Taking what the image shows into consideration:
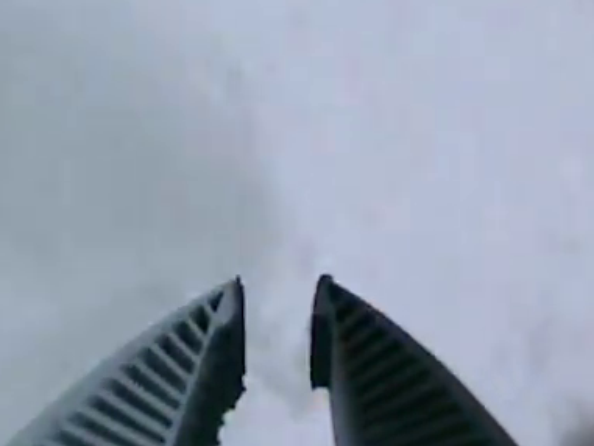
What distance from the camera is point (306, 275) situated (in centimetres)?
14.0

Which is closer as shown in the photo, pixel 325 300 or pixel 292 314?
pixel 325 300

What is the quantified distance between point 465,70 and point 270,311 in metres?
0.060

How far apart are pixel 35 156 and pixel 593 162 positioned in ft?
0.350

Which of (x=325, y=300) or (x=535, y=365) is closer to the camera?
(x=325, y=300)

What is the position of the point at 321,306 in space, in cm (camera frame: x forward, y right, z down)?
(11.9, 0.4, 1.4)

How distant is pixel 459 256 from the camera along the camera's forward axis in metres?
0.139

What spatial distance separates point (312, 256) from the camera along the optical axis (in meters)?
0.139

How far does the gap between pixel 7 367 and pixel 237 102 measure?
71mm

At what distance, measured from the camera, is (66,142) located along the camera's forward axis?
13.4 cm

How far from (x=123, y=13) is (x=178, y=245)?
0.149 feet

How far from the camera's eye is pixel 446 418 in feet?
0.314

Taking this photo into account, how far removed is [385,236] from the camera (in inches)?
5.44

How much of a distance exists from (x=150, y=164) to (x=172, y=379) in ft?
0.160

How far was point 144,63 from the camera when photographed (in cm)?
13.1

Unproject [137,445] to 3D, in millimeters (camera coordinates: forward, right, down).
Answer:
(90, -20, 28)

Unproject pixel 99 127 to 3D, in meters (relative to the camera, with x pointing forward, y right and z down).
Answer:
(0.133, -0.038, -0.018)

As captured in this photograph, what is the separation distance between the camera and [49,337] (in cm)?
14.2

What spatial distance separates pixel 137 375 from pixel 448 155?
70 millimetres

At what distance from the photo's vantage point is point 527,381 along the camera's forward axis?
145mm
